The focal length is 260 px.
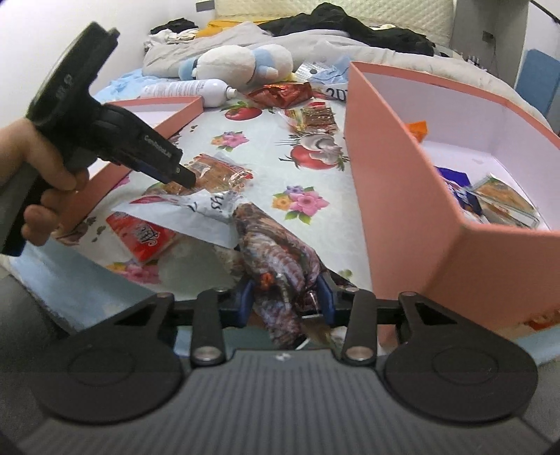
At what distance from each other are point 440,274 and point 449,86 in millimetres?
379

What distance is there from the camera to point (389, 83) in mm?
334

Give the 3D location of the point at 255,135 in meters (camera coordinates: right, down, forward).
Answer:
(-0.044, -0.127, 0.386)

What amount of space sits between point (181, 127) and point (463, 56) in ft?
7.12

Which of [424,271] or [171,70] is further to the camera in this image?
[171,70]

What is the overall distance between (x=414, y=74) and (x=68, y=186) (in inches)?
17.81

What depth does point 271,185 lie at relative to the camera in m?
0.29

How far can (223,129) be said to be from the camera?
404mm

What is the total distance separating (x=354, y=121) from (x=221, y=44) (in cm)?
83.3

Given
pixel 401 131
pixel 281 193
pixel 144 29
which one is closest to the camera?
pixel 401 131

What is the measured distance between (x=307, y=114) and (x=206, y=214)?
0.33 metres

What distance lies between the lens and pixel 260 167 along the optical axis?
1.060 feet

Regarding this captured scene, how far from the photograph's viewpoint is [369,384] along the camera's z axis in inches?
1.77

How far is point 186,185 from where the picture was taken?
25.2 centimetres

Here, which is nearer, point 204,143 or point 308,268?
point 308,268

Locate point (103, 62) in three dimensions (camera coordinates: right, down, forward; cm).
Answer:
(-13.3, -11.4, 13.1)

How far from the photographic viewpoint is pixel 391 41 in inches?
26.30

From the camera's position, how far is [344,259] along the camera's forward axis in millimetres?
218

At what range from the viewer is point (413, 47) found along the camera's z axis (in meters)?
0.67

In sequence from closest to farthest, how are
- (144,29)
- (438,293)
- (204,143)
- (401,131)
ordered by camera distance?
1. (438,293)
2. (401,131)
3. (204,143)
4. (144,29)

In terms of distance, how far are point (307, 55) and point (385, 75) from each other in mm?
329

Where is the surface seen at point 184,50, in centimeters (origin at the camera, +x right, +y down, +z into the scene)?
(-38.3, -64.5, 80.4)

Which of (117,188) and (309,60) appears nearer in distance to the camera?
(117,188)
